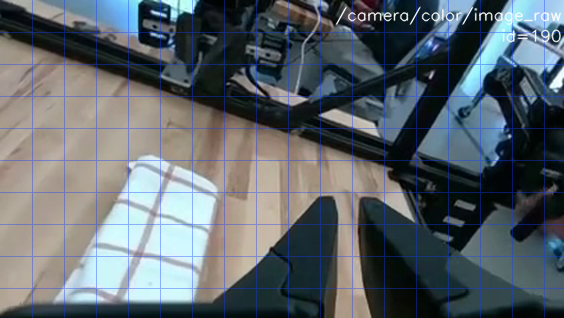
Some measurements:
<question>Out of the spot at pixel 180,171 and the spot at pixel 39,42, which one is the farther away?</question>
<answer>The spot at pixel 39,42</answer>
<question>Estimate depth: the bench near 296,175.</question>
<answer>68.2 centimeters</answer>
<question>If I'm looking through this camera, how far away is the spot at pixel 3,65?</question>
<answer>62.7 centimeters</answer>
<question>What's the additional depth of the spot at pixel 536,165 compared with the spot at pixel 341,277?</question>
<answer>23.1 centimeters</answer>
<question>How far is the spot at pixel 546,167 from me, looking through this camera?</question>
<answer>72.4 centimeters</answer>
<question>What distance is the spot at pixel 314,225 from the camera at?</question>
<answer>8.7 centimeters</answer>
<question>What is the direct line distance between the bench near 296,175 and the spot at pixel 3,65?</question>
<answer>44.7 centimeters</answer>
